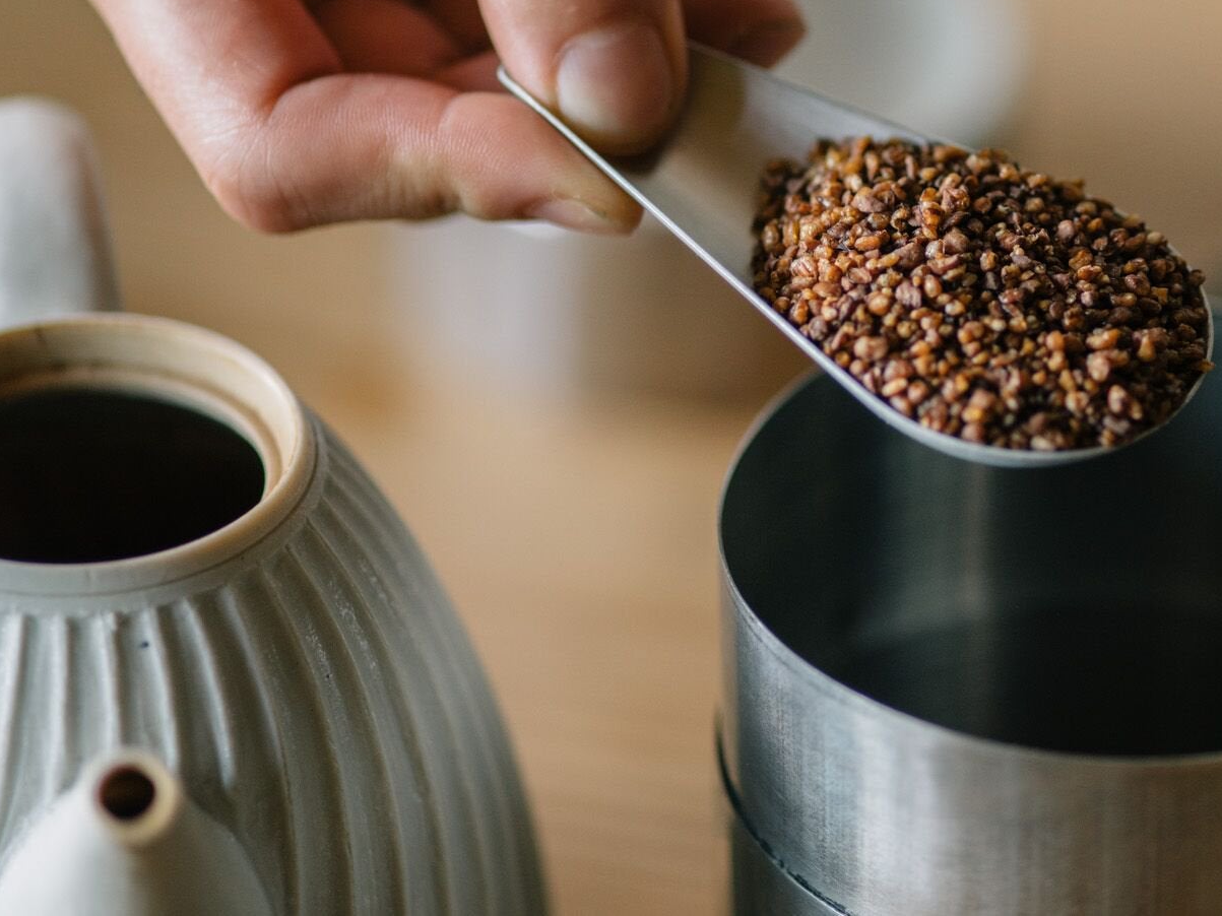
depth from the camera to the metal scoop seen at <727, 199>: 35.2cm
